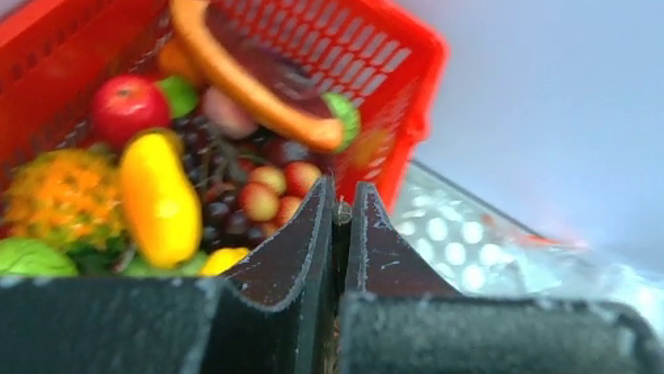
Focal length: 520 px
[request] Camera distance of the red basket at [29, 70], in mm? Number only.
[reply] 396
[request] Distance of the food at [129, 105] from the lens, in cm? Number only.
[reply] 50.3
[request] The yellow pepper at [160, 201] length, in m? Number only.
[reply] 0.117
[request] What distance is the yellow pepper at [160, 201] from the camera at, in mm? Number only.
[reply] 432
